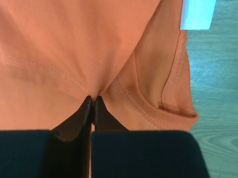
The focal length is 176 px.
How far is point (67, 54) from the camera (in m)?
0.16
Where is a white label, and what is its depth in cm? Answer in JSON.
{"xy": [199, 7], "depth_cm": 11.8}
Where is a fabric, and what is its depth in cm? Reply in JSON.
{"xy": [69, 27], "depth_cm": 14.7}
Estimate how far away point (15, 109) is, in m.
0.20
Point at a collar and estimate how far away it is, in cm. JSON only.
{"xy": [158, 111], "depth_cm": 15.5}
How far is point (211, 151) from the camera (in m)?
0.17
